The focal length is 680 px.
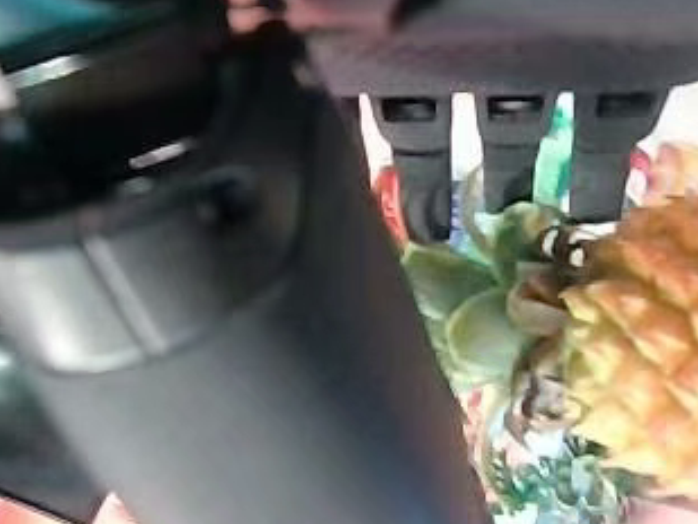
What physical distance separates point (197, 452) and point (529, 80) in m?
0.057

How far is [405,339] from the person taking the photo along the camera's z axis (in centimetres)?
7.6

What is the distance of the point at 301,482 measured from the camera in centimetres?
7.0

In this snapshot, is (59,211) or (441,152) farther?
(441,152)

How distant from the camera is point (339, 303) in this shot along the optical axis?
0.067 m

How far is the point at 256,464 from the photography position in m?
0.068

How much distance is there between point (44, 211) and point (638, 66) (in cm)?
6.3

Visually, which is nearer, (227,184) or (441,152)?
(227,184)

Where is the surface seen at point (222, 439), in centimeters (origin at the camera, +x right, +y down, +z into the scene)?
(-1.2, 1.7, 6.6)

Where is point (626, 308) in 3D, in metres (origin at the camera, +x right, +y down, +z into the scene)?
(0.075, 0.012, 0.175)

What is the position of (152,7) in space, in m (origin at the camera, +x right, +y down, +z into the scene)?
(-0.015, -0.020, 0.057)

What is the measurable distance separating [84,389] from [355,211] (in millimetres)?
29

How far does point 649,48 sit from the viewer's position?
6.8 centimetres

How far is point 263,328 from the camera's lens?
62 millimetres

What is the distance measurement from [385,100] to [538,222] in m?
0.091

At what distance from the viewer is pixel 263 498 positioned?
0.070 metres

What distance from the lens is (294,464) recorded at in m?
0.069

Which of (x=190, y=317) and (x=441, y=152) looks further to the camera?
(x=441, y=152)

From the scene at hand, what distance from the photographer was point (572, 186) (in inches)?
5.64

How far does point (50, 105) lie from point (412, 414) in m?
0.047

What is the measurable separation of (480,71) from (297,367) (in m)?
0.040
